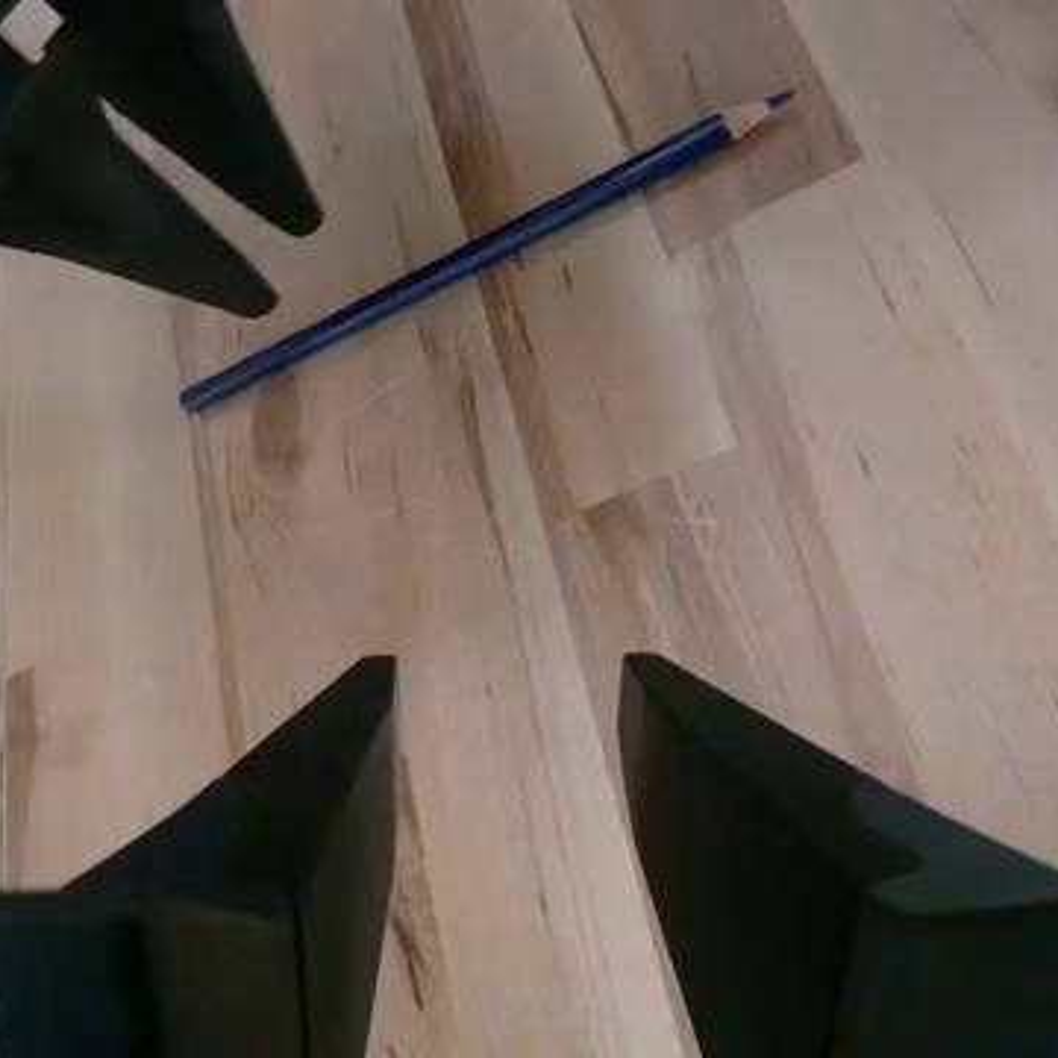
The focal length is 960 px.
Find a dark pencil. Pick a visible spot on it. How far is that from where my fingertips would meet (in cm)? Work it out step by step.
Where the fingertips would meet: at (520, 693), depth ≈ 10.9 cm
Dark pencil: at (727, 127), depth ≈ 21.1 cm
Ahead = object depth − fingertip depth = 21.1 − 10.9 = 10.2 cm
Right of the fingertips ≈ 5.6 cm
Down from the fingertips ≈ -10.8 cm
Distance = √(ahead² + right² + down²) = √(10.2² + 5.6² + (-10.8)²) = 15.9 cm
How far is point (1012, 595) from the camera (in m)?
0.16
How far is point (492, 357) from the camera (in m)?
0.23
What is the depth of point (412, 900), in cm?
20.0
